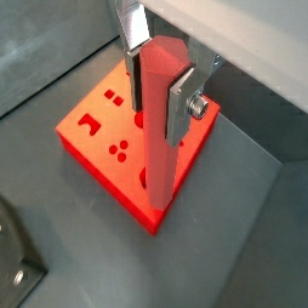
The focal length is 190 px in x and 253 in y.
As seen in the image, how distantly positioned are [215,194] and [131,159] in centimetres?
16.6

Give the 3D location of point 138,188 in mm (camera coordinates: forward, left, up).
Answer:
(302, 24, -41)

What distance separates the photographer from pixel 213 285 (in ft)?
0.963

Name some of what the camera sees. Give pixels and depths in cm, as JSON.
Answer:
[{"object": "rod", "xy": [160, 144], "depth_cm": 15.8}, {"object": "board", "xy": [105, 130], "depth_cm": 34.8}]

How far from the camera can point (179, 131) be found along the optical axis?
13.5cm

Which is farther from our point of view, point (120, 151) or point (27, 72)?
point (27, 72)

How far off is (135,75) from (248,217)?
11.97 inches

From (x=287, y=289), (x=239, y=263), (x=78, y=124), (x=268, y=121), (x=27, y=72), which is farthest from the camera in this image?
(x=27, y=72)

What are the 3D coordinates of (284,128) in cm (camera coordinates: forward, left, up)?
(36.7, -25.2, 3.6)

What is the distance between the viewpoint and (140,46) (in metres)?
0.130

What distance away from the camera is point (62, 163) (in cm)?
37.2

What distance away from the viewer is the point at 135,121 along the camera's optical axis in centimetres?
36.9

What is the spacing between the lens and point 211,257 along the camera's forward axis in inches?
12.22

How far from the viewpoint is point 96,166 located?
31.5cm

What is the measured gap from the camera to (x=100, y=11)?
52.3 cm

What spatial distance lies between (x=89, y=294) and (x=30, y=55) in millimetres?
416

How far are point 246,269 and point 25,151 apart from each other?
436 mm

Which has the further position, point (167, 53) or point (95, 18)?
point (95, 18)
